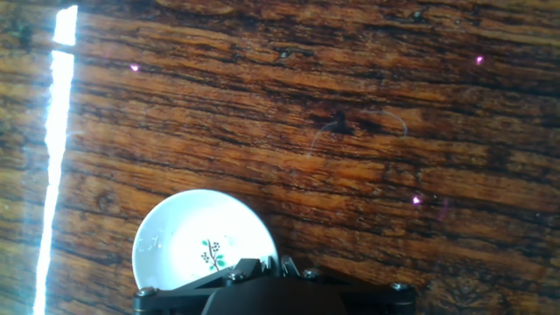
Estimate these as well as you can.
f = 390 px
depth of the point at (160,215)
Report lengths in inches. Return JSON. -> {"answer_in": 8.9}
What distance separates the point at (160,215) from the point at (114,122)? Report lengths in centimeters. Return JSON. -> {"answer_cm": 9.6}
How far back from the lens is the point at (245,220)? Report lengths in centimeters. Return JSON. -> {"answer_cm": 22.3}
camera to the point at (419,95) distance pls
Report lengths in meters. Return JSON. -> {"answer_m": 0.248}
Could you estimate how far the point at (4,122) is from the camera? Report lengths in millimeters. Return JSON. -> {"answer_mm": 297}
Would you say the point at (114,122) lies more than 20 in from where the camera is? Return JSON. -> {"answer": false}
